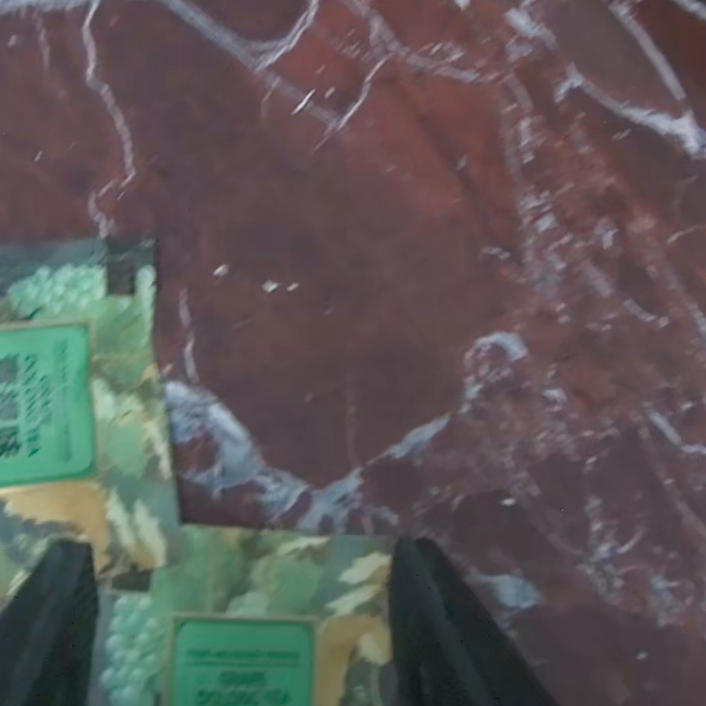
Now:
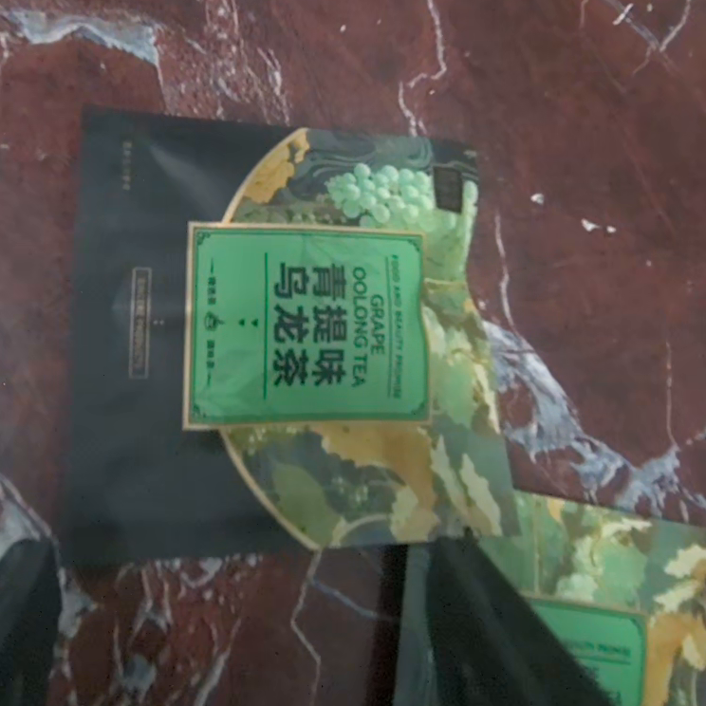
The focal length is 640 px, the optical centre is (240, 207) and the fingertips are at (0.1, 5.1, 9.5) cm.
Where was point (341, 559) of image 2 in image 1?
[29, 605]
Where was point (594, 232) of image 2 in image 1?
[276, 291]
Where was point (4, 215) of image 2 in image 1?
out of view
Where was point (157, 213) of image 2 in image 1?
out of view
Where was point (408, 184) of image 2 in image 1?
[82, 279]
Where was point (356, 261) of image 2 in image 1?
[28, 350]
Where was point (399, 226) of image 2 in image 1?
[70, 315]
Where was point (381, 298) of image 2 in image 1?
[50, 378]
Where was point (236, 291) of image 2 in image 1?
out of view
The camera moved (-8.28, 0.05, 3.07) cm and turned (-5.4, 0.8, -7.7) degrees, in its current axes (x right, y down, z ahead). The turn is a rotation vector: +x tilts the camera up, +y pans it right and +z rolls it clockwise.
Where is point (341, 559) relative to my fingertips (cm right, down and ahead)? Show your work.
Same point in image 1: (29, 605)
Lens distortion: small
With the camera's turn undone = (29, 605) rotated by (5.4, -0.8, 7.7) degrees = (-16, 497)
Parallax in x = -16 - 341 = -357 px
Pixels from centre = -16 - 240 = -256 px
Depth = (focal length × move right - pixels from centre × move ahead) / parallax = (640 × (-8.28) - (-256) × 3.07) / (-357) = (-5299.2 - (-785.92)) / (-357) = -4513.28 / (-357) = 12.6 cm
Right of the camera ≈ 2.0 cm
Down from the camera ≈ 6.5 cm
From the fingertips = (right, down, depth) - fingertips = (2.0, 6.5, 12.6) - (0.1, 5.1, 9.5) = (1.9, 1.4, 3.1) cm
Between the fingers? no
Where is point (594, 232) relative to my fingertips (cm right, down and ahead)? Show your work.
Same point in image 1: (276, 291)
Lens distortion: small
With the camera's turn undone = (276, 291) rotated by (5.4, -0.8, 7.7) degrees = (259, 234)
Parallax in x = 259 - 594 = -335 px
Pixels from centre = 259 - 240 = 19 px
Depth = (focal length × move right - pixels from centre × move ahead) / parallax = (640 × (-8.28) - 19 × 3.07) / (-335) = (-5299.2 - 58.33) / (-335) = -5357.53 / (-335) = 16.0 cm
Right of the camera = (x - centre x) × depth / focal length = (594 - 240) × 16.0 / 640 = 8.8 cm
Down from the camera = (y - centre y) × depth / focal length = (232 - 207) × 16.0 / 640 = 0.6 cm
From the fingertips = (right, down, depth) - fingertips = (8.8, 0.6, 16.0) - (0.1, 5.1, 9.5) = (8.7, -4.5, 6.5) cm
Between the fingers? no
